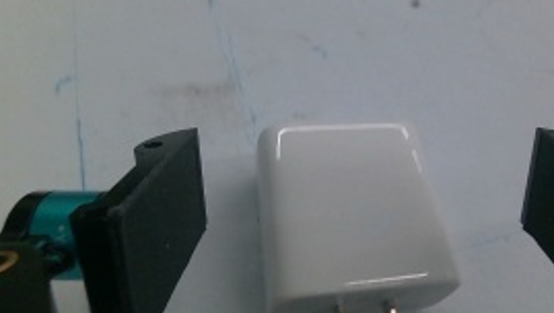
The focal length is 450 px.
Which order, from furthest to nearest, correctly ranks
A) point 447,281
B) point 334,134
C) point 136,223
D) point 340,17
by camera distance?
point 340,17
point 334,134
point 447,281
point 136,223

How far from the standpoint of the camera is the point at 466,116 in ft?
0.540

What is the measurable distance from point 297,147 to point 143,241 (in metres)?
0.054

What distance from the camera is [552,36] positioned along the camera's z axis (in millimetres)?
194

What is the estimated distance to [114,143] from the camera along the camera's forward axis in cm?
15.1

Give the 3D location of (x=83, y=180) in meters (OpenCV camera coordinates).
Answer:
(-0.058, 0.007, 0.143)

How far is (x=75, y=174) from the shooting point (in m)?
0.144

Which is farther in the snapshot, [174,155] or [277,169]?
[277,169]

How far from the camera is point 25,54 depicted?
0.556ft

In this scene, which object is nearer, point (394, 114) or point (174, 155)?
point (174, 155)

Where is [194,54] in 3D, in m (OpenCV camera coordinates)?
(-0.031, -0.039, 0.174)

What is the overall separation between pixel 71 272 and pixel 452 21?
0.595ft

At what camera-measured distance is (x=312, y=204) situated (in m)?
0.110

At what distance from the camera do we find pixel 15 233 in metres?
0.080

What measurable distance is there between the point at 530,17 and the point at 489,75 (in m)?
0.051

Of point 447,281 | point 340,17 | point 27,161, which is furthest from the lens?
point 340,17

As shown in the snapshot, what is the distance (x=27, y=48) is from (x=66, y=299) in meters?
0.108

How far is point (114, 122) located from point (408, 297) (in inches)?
4.27

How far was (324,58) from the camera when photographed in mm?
177

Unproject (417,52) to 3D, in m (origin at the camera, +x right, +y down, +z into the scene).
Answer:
(0.059, -0.044, 0.182)

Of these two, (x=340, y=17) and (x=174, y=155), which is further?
(x=340, y=17)

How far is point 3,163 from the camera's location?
0.475 ft

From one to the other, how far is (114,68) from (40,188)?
5.1cm
